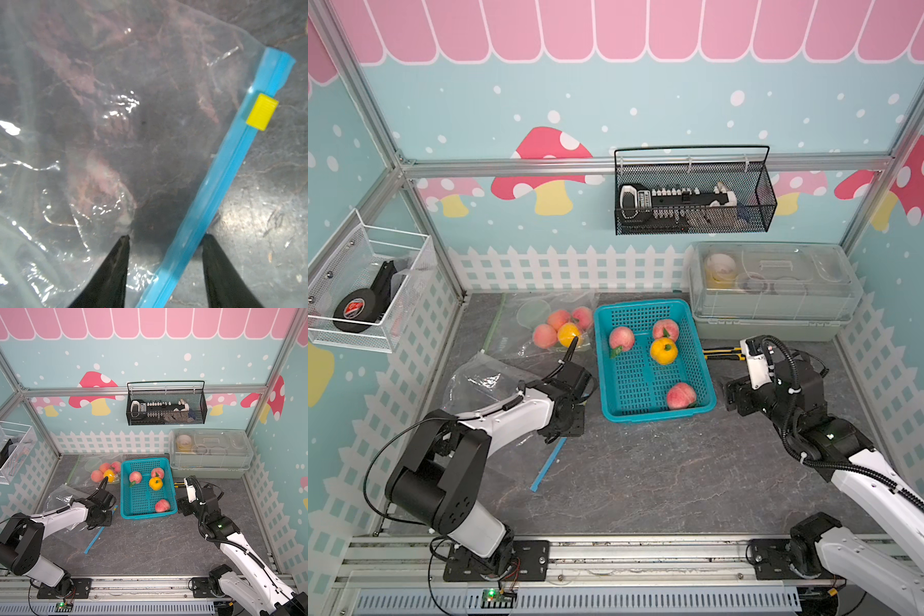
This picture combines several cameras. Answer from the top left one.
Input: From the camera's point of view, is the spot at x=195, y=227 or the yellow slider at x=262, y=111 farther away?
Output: The spot at x=195, y=227
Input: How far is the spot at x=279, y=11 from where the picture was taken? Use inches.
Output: Around 2.8 inches
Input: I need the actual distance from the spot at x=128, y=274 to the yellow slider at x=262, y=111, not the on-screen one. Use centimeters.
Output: Around 11.6 centimeters
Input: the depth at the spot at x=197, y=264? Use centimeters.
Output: Around 10.4 centimeters
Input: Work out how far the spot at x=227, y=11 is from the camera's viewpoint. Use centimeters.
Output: Around 7.4 centimeters
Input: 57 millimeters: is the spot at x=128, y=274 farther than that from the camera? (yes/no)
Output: Yes
